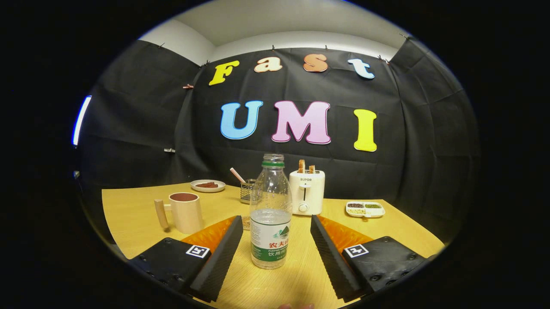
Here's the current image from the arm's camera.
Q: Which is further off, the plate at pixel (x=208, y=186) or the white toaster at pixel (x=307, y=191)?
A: the plate
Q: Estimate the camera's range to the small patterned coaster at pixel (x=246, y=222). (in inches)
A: approx. 13.0 inches
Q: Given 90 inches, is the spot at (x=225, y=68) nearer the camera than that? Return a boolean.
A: true
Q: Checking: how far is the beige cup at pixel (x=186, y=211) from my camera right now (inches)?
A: approx. 9.1 inches
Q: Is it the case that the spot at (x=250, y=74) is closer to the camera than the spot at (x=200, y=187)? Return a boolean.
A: false
